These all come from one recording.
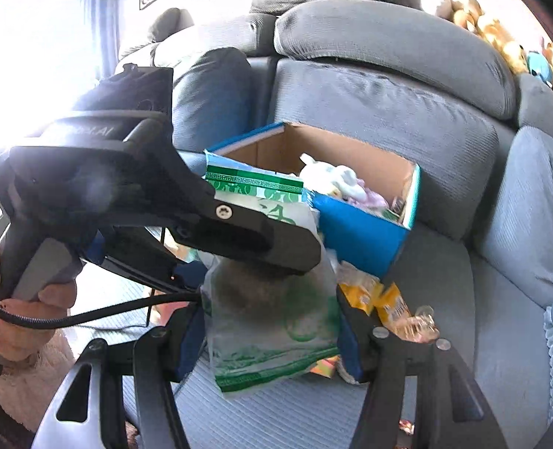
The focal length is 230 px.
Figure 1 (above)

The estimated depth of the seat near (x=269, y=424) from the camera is 6.3 in.
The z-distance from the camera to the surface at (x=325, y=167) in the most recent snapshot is 12.5 in.
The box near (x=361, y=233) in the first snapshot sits 10.0 in from the camera.
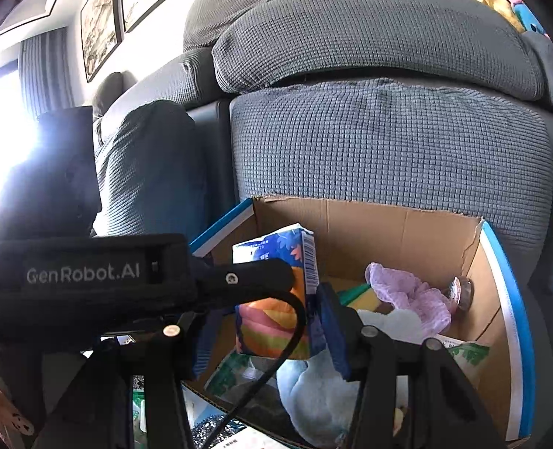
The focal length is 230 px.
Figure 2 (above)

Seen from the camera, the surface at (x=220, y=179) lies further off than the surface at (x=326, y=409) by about 16.5 in.
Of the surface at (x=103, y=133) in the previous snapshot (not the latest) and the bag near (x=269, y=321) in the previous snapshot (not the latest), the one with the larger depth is the bag near (x=269, y=321) in the previous snapshot (not the latest).
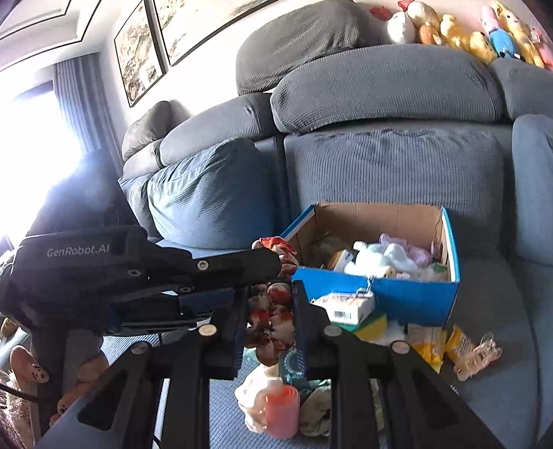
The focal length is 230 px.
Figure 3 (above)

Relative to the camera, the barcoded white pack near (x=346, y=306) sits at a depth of 10.0 in.
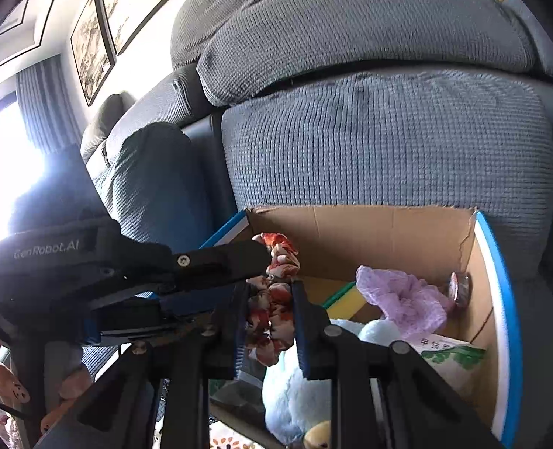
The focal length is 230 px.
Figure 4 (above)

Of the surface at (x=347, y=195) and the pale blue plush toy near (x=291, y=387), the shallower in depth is the pale blue plush toy near (x=291, y=387).
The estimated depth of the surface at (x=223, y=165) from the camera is 20.4 in.
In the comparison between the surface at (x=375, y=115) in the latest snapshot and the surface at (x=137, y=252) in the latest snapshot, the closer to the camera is the surface at (x=137, y=252) in the latest snapshot.
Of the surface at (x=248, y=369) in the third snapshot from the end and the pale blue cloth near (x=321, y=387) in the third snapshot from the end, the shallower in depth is the pale blue cloth near (x=321, y=387) in the third snapshot from the end.
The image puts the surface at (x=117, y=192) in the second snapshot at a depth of 15.1 in.
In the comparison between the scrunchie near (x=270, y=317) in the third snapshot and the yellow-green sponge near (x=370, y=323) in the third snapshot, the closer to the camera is the scrunchie.
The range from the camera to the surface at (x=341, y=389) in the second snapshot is 3.5 in.
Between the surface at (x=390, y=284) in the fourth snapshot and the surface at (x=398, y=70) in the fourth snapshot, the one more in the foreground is the surface at (x=390, y=284) in the fourth snapshot.
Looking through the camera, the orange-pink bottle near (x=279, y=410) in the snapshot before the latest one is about 7.1 in away.
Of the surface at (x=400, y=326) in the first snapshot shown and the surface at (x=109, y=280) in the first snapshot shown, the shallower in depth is the surface at (x=400, y=326) in the first snapshot shown.
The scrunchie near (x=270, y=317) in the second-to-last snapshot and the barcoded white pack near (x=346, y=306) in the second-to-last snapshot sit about 7.3 in from each other.
